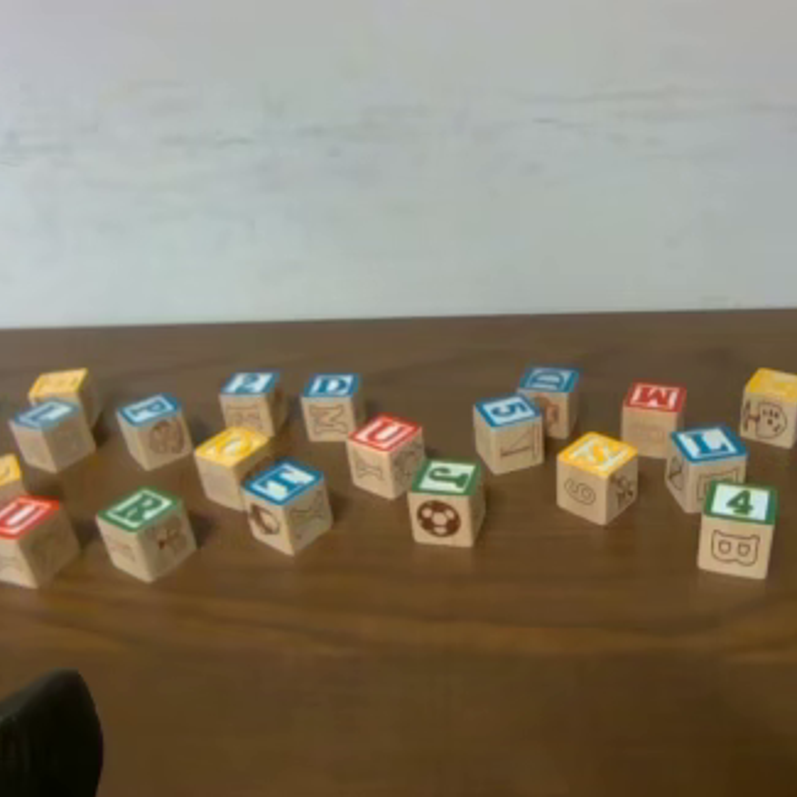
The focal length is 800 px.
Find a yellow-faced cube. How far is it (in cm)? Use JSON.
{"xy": [776, 400], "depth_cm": 43.0}
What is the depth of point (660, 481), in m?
0.420
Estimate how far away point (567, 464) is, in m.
0.389
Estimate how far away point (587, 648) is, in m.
0.324
